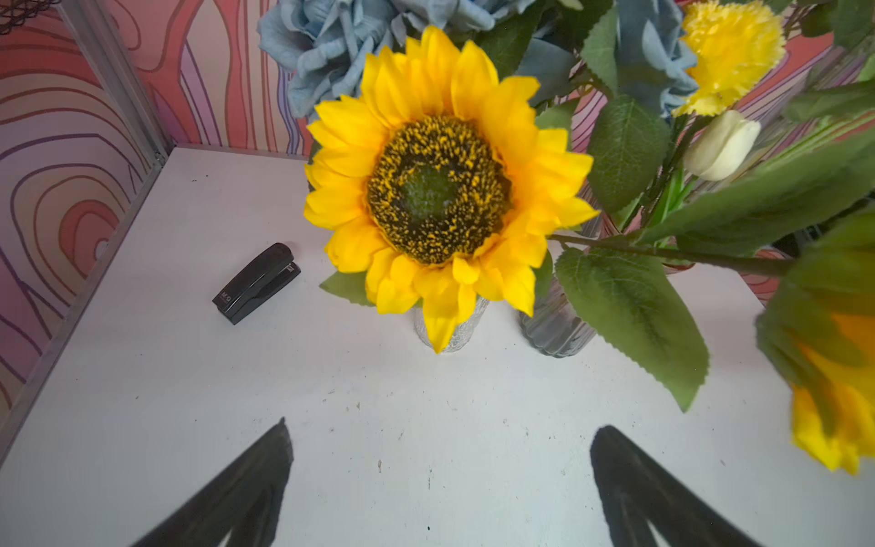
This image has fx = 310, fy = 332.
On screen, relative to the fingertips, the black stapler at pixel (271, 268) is higher.
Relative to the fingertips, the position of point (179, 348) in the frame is higher.
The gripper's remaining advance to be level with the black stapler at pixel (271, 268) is 27.7 cm.
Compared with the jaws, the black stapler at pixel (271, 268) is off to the left.
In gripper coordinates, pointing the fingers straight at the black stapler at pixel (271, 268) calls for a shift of 20.8 cm left and 8.3 cm down.
